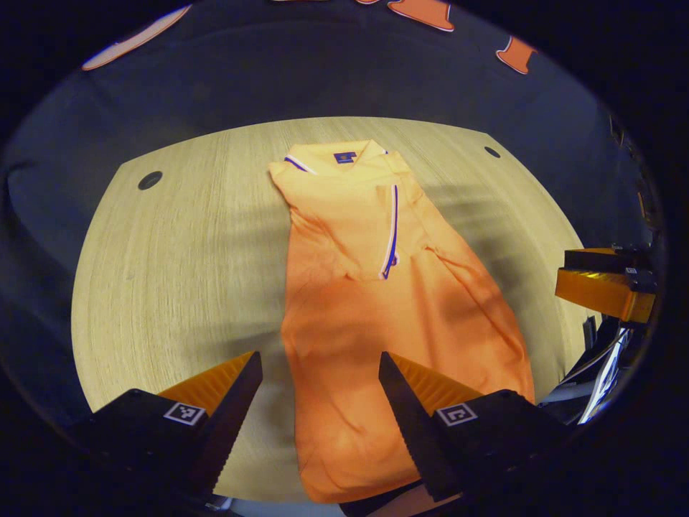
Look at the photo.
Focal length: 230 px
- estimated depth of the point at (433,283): 26.2 centimetres.
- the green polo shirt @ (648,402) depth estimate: Not in view.
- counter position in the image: (183,266)
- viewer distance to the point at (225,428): 6.5 centimetres.
